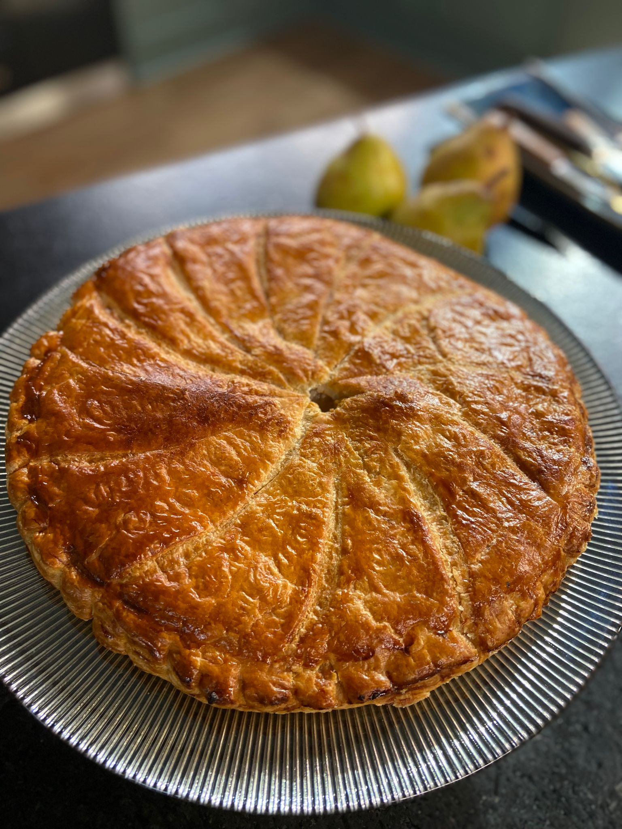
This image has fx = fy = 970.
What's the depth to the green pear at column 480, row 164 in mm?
682 mm.

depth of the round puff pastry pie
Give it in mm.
472 mm.

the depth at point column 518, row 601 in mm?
452 mm.

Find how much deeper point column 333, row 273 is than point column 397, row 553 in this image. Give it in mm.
103 mm.

